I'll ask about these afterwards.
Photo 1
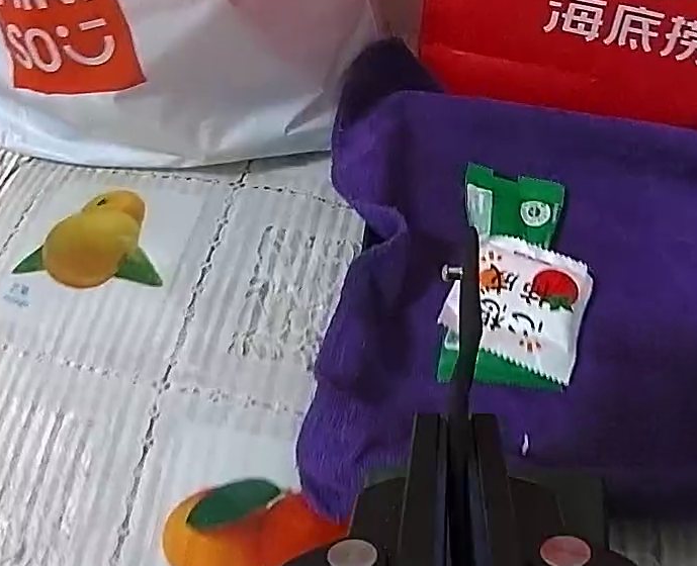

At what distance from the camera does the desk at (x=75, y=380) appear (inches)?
10.7 in.
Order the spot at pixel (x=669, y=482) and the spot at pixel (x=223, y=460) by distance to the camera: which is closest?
The spot at pixel (x=669, y=482).
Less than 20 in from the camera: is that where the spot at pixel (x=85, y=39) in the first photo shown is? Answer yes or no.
Yes.
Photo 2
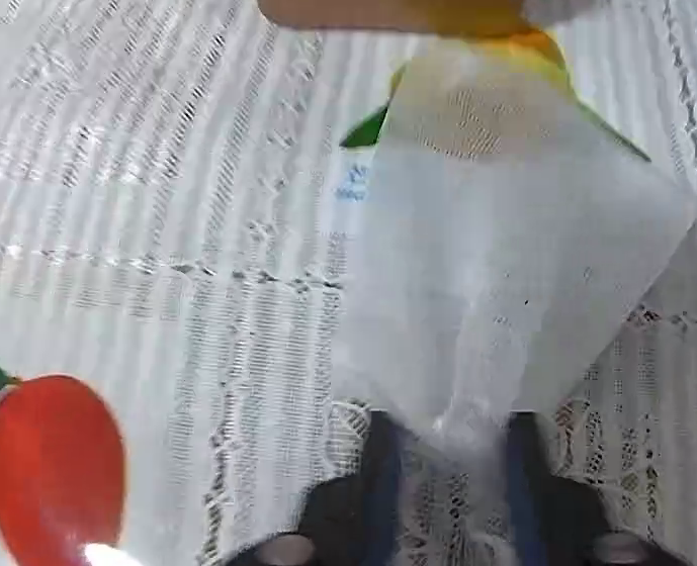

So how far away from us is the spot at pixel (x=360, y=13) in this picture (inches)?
6.9 in.
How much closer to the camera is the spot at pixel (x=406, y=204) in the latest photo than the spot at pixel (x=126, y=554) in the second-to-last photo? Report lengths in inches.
2.8 in.
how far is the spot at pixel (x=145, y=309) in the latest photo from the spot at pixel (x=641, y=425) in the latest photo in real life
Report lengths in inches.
4.9 in.
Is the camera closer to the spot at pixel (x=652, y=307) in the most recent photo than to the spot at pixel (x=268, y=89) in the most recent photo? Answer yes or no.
Yes.
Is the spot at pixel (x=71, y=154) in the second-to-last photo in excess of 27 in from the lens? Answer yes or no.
No.
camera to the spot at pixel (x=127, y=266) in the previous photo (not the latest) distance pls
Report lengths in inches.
12.1 in.
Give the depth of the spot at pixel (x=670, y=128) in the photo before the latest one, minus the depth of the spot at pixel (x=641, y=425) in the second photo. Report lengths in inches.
7.2 in.
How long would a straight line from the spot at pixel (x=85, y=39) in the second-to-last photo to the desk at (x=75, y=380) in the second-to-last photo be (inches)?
6.0 in.
